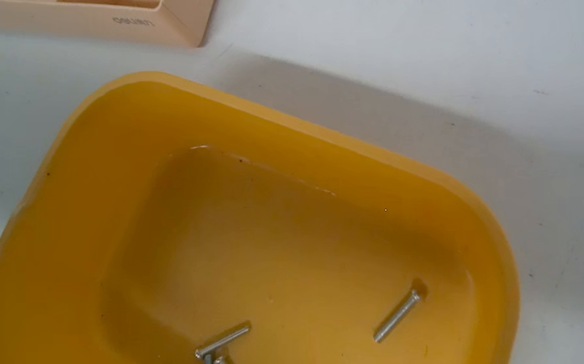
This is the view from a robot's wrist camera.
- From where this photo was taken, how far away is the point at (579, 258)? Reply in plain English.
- Maybe 208 millimetres.
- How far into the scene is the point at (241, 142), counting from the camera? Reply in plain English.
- It's 265 millimetres away.
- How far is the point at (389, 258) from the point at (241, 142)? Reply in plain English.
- It comes to 106 millimetres.
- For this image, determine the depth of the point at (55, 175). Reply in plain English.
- The depth is 269 millimetres.
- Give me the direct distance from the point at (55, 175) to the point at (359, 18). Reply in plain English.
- It comes to 201 millimetres.
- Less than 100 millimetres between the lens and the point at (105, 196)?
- nope
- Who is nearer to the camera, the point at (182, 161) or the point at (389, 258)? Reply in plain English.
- Closer: the point at (389, 258)
